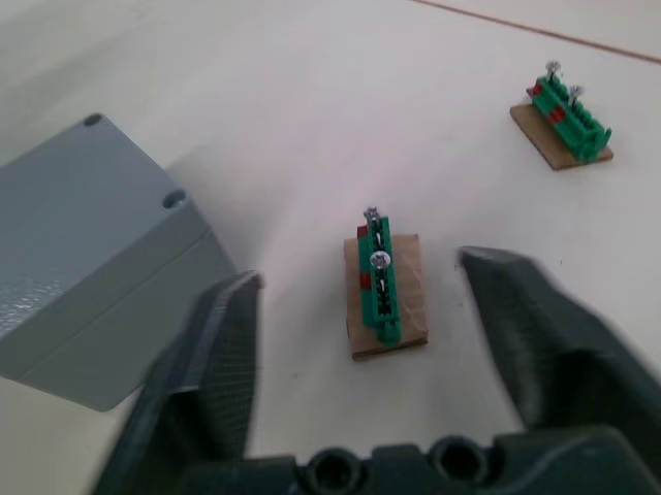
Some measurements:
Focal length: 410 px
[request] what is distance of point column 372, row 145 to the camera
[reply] 19.2 cm
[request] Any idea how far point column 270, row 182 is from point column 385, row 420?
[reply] 11.4 cm
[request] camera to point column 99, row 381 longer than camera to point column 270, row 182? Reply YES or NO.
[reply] NO
